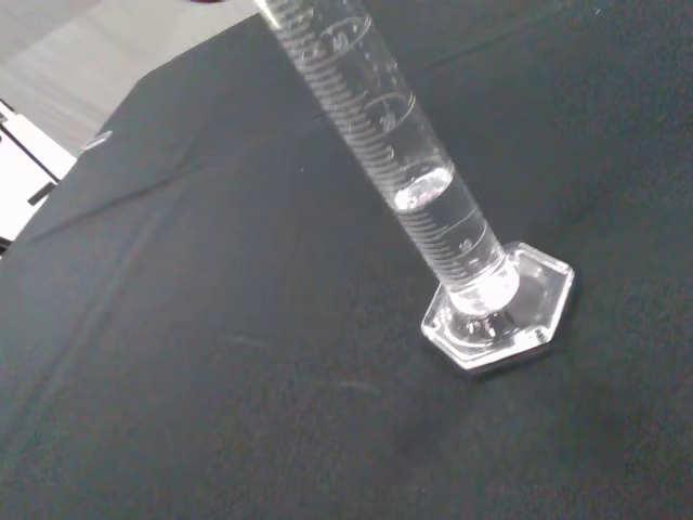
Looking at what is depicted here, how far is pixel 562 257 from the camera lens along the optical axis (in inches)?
10.49

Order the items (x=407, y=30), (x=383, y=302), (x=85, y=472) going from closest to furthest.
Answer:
(x=383, y=302) < (x=85, y=472) < (x=407, y=30)

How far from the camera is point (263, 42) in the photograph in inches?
27.48

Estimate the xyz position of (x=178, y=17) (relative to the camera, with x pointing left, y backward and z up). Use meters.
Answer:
(0.468, -1.821, 0.666)

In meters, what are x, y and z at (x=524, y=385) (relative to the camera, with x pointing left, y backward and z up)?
(-0.062, -0.233, -0.044)

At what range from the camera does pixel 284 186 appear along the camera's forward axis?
441 mm

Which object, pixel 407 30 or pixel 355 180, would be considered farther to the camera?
pixel 407 30

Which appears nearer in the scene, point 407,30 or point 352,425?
point 352,425

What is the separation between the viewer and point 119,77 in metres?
2.05

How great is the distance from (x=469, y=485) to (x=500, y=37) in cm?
30.6

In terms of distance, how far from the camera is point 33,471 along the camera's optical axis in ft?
1.19

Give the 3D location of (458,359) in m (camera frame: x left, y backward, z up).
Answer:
(-0.042, -0.252, -0.037)

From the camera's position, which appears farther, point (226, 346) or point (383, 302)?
point (226, 346)

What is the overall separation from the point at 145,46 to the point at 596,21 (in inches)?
69.96

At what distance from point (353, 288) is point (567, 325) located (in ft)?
0.37

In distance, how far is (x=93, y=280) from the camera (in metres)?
0.50

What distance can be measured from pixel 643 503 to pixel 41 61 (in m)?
2.25

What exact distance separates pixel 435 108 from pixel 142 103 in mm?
494

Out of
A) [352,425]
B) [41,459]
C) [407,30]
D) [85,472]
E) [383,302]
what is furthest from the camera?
[407,30]

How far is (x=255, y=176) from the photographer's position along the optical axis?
478 mm

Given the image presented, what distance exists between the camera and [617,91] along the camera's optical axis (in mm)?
323

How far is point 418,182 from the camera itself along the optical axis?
8.55 inches

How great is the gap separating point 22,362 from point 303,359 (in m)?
0.26
